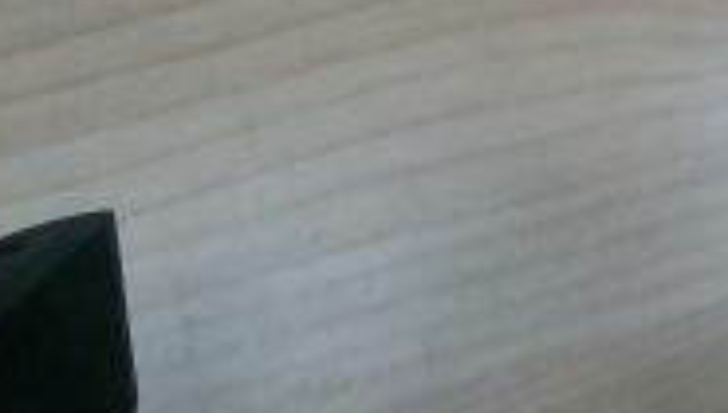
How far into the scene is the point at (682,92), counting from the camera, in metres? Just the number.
0.141
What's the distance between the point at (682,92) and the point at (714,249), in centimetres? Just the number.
3.0
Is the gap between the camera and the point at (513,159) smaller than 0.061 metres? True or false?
false
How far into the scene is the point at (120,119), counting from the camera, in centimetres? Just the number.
15.0
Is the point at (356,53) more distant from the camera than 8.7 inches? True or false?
false
